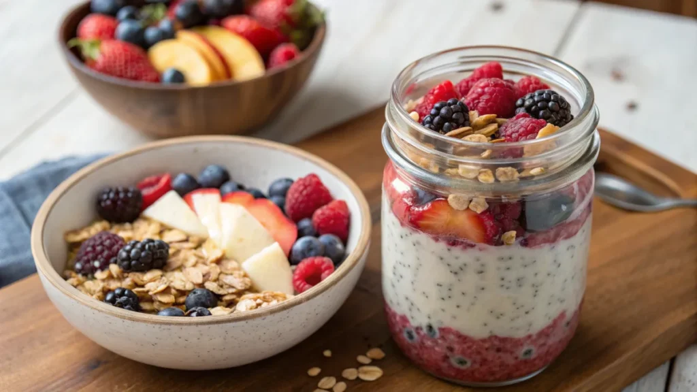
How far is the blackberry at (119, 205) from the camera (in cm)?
80.8
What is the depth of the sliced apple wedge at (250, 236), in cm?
79.0
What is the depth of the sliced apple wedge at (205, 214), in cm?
81.3
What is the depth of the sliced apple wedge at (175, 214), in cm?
80.8
